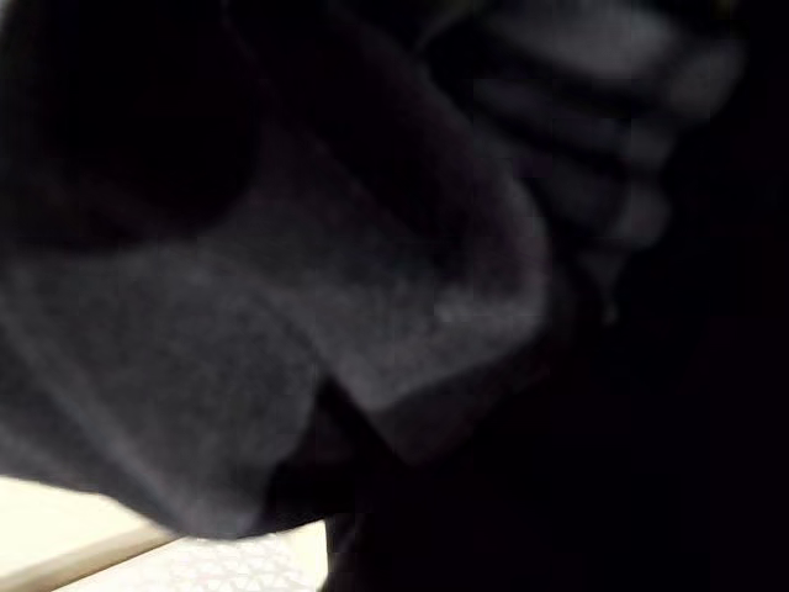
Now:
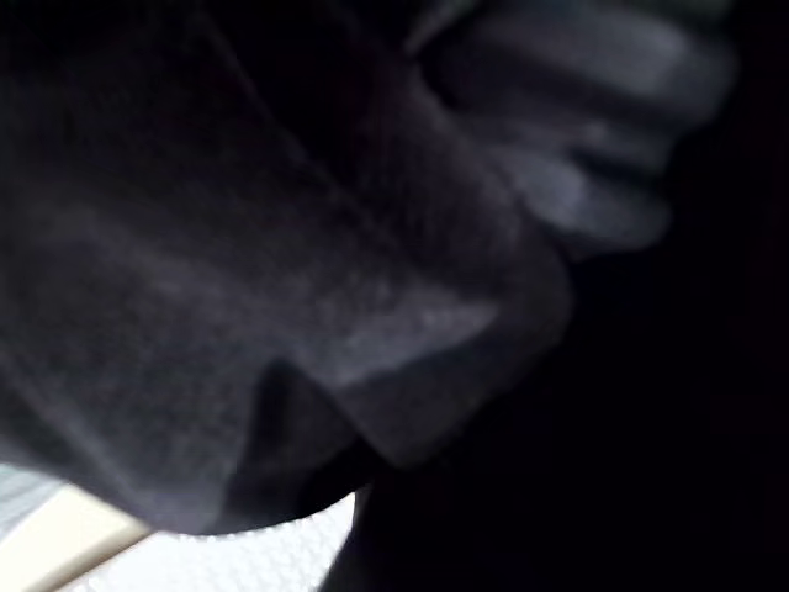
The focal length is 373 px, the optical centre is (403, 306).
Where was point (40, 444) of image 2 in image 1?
on the gripper
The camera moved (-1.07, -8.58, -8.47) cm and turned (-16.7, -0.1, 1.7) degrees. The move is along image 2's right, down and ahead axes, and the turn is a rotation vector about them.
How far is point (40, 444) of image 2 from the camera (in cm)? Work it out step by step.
Same point in image 1: it moves with the camera, so can't triangulate
Depth ≈ 6.1 cm
